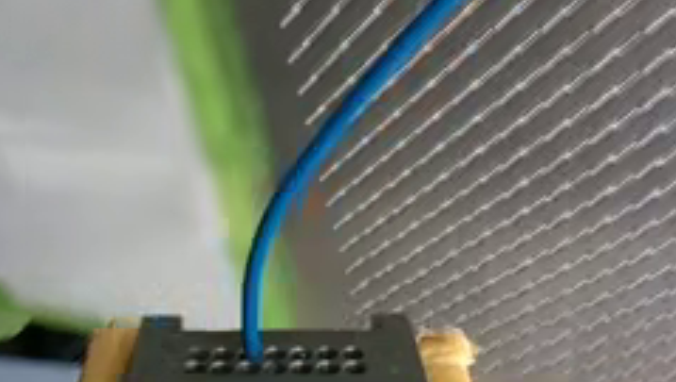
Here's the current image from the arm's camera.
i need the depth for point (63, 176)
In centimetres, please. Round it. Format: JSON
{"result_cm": 54}
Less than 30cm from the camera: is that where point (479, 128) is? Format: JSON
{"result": false}
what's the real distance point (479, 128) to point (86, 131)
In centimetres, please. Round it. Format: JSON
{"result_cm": 23}
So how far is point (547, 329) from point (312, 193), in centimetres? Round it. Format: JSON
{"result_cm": 15}
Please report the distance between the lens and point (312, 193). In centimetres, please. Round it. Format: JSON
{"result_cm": 49}
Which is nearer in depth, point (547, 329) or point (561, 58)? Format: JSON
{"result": "point (561, 58)"}
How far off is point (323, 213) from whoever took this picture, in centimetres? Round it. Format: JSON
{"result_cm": 50}
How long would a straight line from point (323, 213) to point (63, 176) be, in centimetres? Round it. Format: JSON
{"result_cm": 17}
